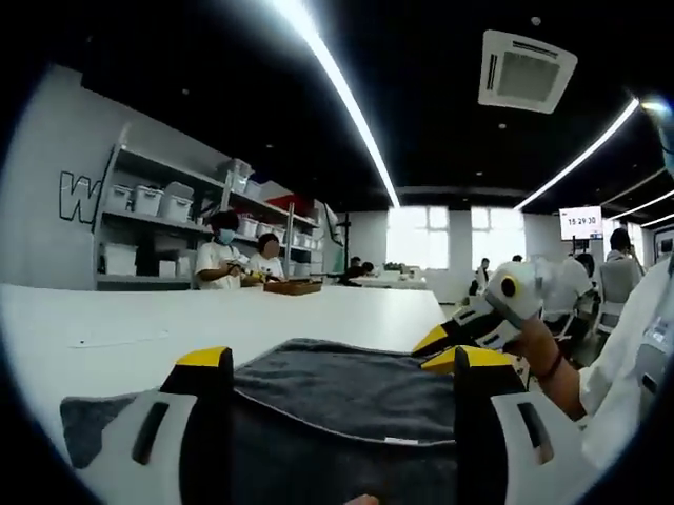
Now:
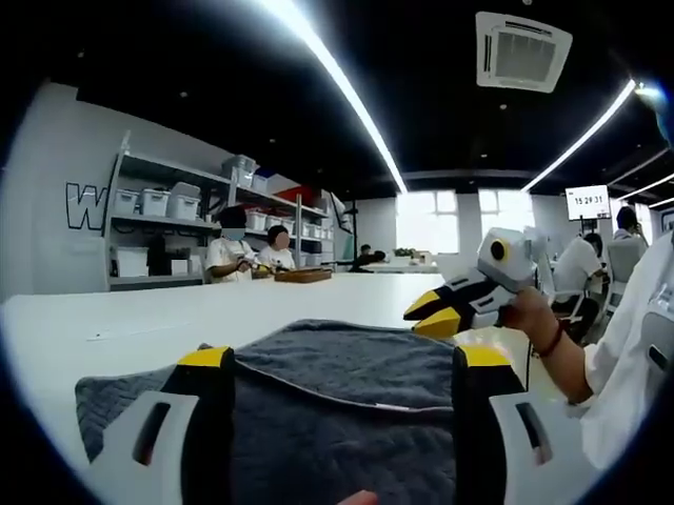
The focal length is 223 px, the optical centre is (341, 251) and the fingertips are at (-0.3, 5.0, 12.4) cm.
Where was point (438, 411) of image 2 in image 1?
[446, 444]
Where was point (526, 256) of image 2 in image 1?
[535, 293]
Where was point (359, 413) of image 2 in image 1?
[365, 447]
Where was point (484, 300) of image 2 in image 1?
[490, 337]
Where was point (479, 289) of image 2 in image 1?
[485, 324]
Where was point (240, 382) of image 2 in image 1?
[236, 411]
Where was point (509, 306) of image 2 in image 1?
[513, 342]
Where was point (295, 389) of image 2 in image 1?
[295, 421]
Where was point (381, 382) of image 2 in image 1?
[384, 412]
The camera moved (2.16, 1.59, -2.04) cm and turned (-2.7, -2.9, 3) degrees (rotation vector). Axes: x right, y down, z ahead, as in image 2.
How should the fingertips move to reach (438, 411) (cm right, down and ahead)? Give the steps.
In image 1: (446, 444)
Lens distortion: too large to triangulate
Estimated depth ~ 13.6 cm
Right of the camera ~ 8.1 cm
Down from the camera ~ 13.3 cm
Offset = (right, down, depth) - fingertips = (8.1, 13.3, 13.6) - (-0.3, 5.0, 12.4) = (8.4, 8.3, 1.2) cm
Between the fingers? no
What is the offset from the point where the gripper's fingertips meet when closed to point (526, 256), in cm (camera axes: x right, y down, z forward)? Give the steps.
In image 1: (535, 293)
Lens distortion: too large to triangulate
Estimated depth ~ 18.7 cm
Right of the camera ~ 20.8 cm
Down from the camera ~ 0.5 cm
Offset = (right, down, depth) - fingertips = (20.8, 0.5, 18.7) - (-0.3, 5.0, 12.4) = (21.1, -4.5, 6.3) cm
Between the fingers? no
